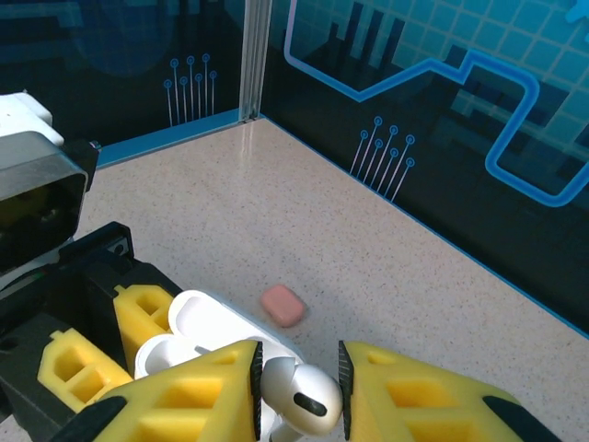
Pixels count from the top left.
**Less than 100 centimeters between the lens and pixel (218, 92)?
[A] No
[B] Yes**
[B]

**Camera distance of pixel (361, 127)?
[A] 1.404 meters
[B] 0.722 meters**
[B]

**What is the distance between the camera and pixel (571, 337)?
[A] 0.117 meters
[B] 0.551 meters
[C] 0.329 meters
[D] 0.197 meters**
[B]

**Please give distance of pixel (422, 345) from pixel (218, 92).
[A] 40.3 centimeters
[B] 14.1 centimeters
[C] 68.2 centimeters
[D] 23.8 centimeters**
[C]

